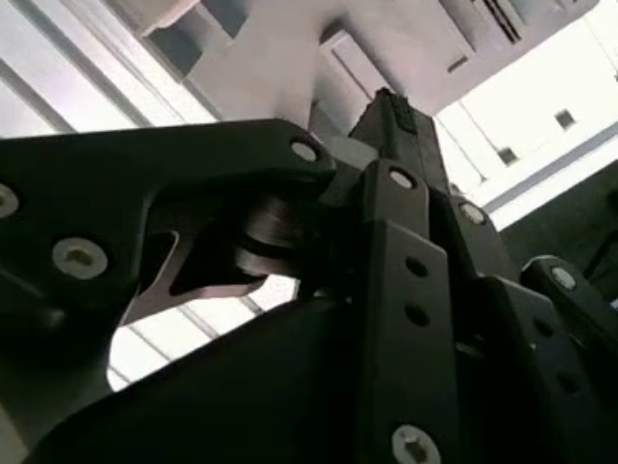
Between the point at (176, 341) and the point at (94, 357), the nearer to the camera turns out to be the point at (94, 357).
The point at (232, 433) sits 3 inches from the camera.
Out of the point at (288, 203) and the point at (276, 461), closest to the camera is the point at (276, 461).
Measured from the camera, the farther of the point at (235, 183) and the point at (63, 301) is the point at (235, 183).
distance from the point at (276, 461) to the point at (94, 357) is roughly 1 inch
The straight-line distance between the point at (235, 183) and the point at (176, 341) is 16 inches.
